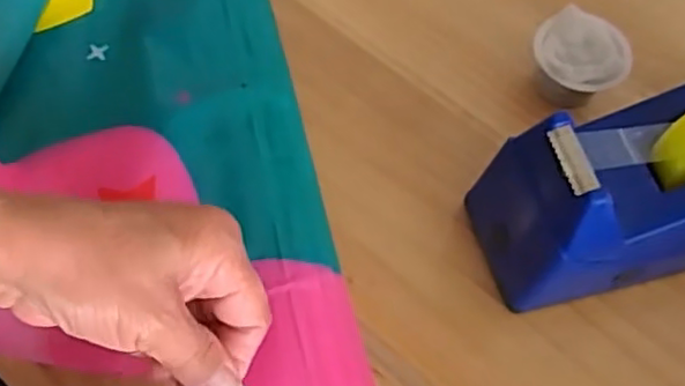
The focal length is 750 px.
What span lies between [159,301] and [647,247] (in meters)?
0.23

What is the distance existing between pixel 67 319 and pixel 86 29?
240 millimetres

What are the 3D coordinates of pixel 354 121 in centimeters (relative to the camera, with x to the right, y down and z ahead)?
(0.6, -4.0, 43.7)

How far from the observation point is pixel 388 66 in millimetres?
459

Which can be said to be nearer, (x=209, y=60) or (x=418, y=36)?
(x=209, y=60)

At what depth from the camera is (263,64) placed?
42.8 cm

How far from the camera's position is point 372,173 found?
1.386ft

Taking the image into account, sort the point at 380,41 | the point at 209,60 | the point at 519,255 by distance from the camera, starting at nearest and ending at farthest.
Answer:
the point at 519,255
the point at 209,60
the point at 380,41

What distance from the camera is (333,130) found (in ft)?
1.42

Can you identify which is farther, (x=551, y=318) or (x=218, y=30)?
(x=218, y=30)

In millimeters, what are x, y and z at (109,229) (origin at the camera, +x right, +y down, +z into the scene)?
(-82, 13, 259)

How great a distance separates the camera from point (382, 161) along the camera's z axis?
0.43 meters

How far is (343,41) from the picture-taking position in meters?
0.46

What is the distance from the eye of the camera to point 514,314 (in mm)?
386

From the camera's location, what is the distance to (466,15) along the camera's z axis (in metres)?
0.48

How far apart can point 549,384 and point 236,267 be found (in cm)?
17.9

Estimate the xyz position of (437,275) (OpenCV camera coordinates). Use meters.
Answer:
(0.049, 0.044, 0.396)

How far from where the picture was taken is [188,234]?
0.907 feet

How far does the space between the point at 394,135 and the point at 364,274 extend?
0.09m

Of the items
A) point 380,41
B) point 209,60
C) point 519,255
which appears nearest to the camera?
point 519,255

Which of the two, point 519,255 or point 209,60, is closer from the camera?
point 519,255

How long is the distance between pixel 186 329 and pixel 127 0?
0.26 m

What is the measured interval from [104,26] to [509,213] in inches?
10.11
